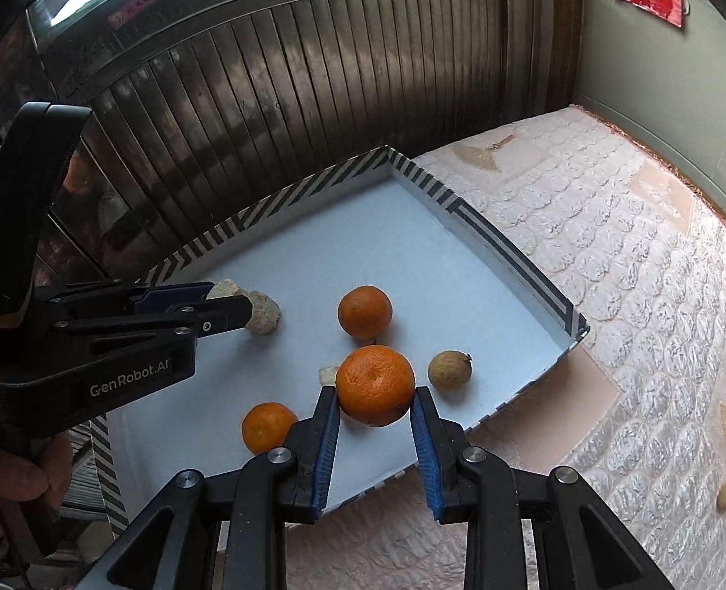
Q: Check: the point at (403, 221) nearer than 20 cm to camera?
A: No
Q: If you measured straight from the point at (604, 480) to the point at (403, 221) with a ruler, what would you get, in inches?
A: Straight line: 9.6 in.
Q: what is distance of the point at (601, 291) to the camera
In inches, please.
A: About 7.4 in from the camera.
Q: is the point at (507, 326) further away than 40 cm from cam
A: No
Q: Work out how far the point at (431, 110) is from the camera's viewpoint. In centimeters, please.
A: Roughly 41.8 cm.
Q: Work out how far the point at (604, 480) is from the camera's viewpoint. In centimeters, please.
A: Its depth is about 11.7 cm.
